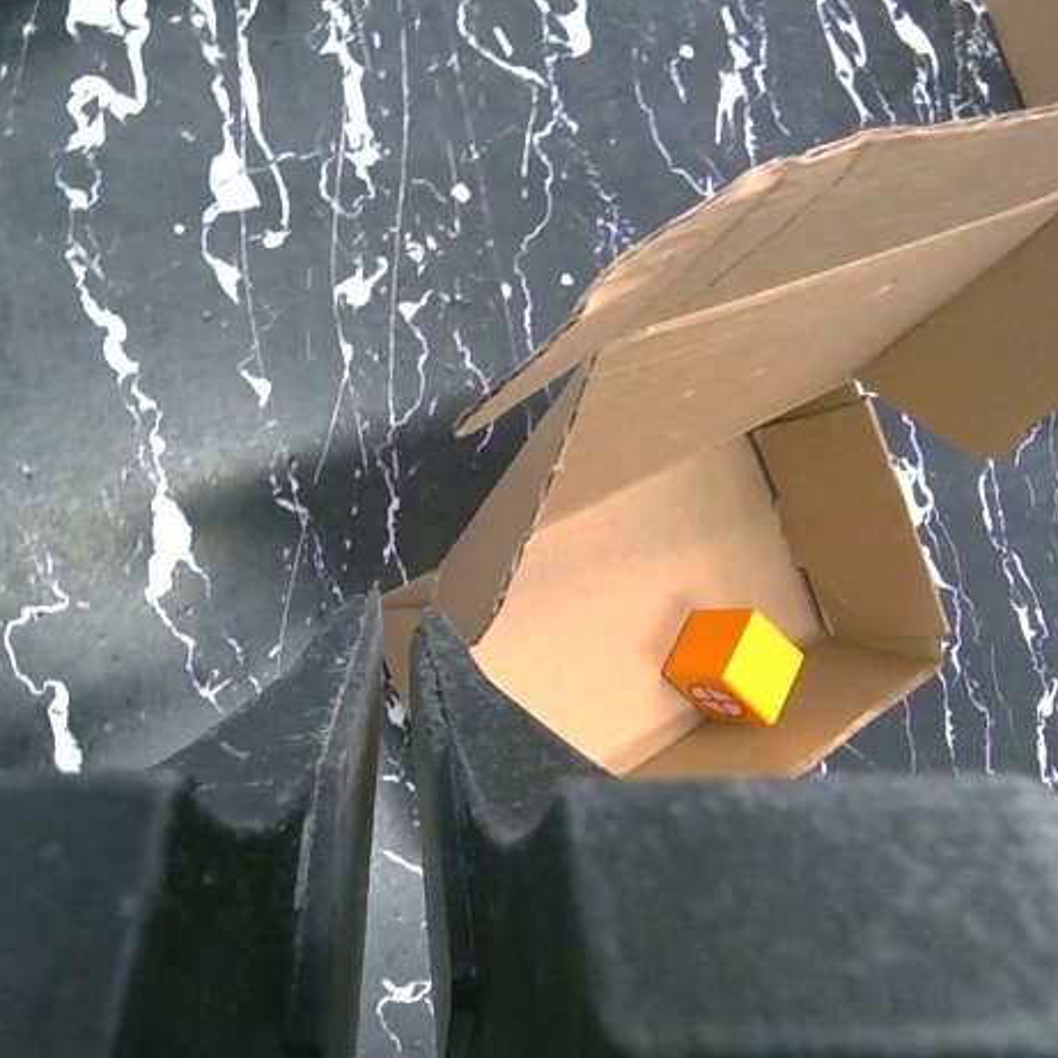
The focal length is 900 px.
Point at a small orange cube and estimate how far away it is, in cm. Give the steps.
Pixel: (733, 662)
Opposite edges: (679, 636), (788, 691)
Apparent span = sqrt((788 - 679)^2 + (691 - 636)^2) = 122 px
Physical span: about 3.9 cm
Depth = focal length * physical span / apparent span = 900 * 3.9 / 122 = 28.8 cm
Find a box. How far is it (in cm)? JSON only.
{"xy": [815, 278], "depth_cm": 16.5}
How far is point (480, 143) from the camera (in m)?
0.31
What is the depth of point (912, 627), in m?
0.32
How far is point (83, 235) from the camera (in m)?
0.25
